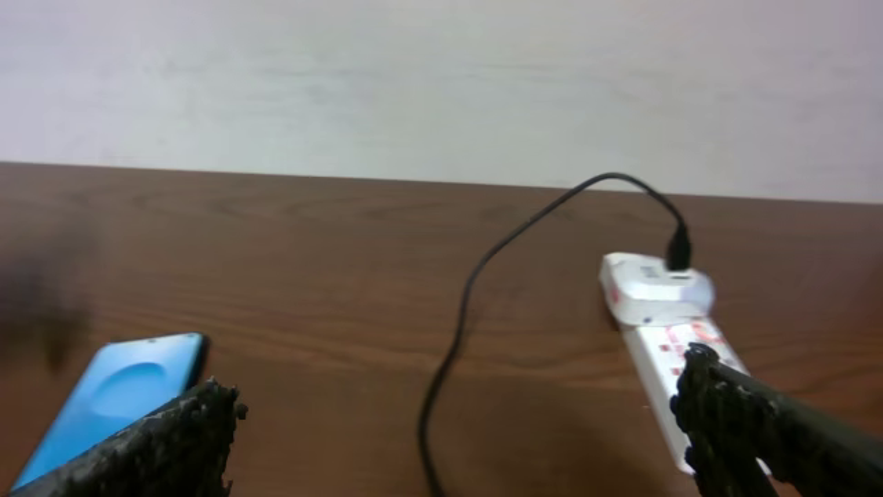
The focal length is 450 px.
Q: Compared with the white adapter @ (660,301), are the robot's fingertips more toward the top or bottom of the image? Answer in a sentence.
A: The robot's fingertips are closer to the bottom edge than the white adapter @ (660,301).
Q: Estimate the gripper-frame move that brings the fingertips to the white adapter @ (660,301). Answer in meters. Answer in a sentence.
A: Move the gripper 0.156 m to the right, 0.095 m down and 0.199 m forward.
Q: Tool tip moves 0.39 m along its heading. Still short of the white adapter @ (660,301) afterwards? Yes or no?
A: No
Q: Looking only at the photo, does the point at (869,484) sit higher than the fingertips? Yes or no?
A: No.
